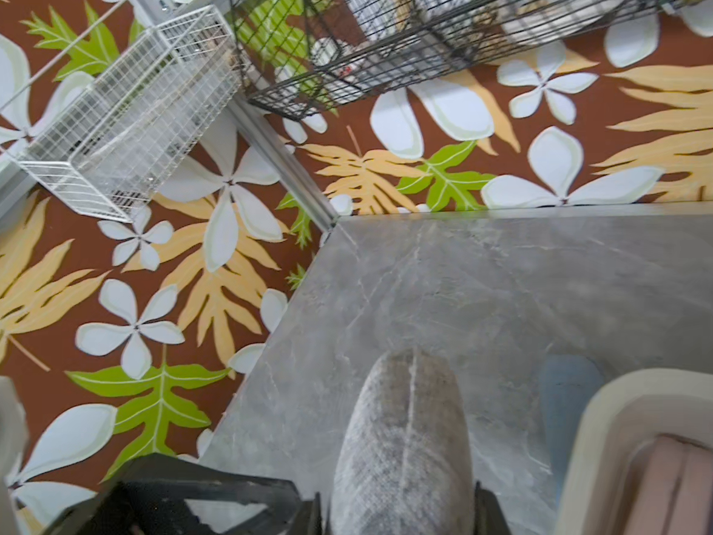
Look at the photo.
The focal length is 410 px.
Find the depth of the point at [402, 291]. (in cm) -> 61.6 centimetres.
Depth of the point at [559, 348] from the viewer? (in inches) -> 17.0 inches.
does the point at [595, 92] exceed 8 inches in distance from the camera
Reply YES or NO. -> YES.
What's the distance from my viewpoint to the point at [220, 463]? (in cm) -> 61.7 centimetres.
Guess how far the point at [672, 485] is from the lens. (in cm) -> 20.3 centimetres.
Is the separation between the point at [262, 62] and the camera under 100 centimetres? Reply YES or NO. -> YES.
